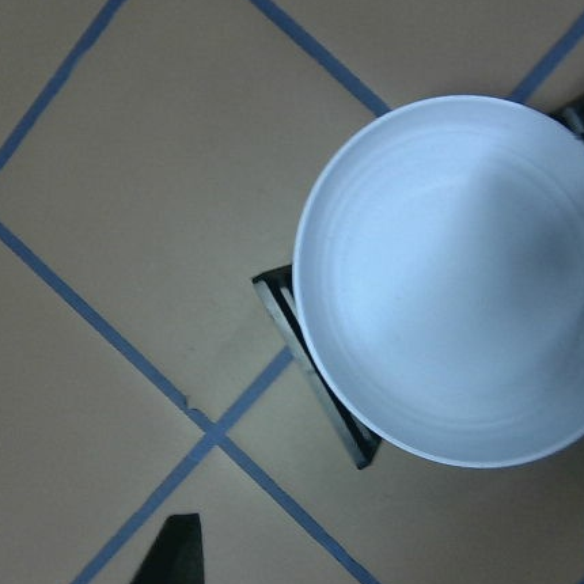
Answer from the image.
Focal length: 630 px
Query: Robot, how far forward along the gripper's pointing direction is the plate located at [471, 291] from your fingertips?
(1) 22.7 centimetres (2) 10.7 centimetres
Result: (1)
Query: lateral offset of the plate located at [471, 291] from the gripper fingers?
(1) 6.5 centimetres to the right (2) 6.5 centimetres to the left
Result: (1)
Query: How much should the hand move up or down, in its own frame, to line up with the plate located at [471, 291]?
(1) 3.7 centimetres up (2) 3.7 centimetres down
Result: (1)
